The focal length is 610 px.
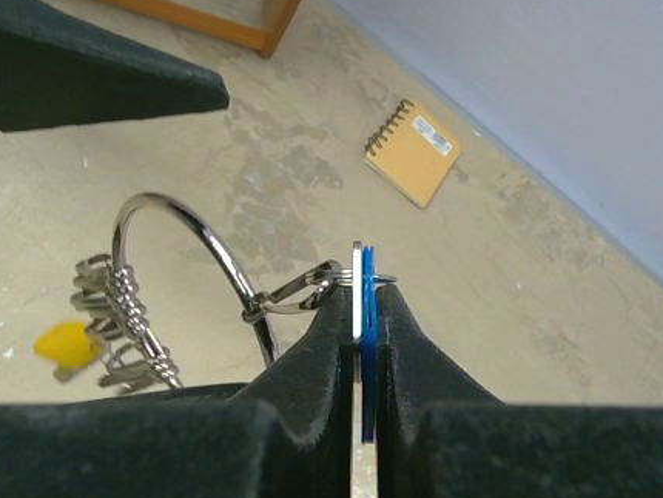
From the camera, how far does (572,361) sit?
0.625 meters

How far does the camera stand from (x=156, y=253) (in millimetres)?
488

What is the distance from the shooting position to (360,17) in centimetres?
68.8

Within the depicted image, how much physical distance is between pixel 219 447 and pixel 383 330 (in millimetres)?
77

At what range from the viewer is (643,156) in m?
0.652

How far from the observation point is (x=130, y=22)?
55.4cm

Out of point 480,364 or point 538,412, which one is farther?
point 480,364

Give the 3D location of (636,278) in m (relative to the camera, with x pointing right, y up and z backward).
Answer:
(0.372, -0.036, -0.716)

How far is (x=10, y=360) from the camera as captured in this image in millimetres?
422

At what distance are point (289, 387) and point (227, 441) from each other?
5.2 cm

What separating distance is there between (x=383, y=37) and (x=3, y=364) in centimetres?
50.6

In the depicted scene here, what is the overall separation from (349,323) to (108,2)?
1.762 feet

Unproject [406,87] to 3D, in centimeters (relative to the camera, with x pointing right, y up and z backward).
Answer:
(8.4, 18.2, -67.3)

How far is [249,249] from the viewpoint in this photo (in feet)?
1.714

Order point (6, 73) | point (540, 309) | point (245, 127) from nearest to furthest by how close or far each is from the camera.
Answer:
point (6, 73), point (245, 127), point (540, 309)

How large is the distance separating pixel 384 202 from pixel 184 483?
57.3 cm

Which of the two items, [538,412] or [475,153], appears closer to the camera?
[538,412]

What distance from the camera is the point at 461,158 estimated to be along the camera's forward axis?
0.667 m

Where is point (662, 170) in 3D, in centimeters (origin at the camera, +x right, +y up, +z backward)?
(37.2, 8.8, -65.3)

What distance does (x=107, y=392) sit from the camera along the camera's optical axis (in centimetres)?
44.0

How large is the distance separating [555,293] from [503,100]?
0.755ft

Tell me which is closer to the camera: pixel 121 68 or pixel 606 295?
pixel 121 68

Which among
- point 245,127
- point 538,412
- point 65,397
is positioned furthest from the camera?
point 245,127
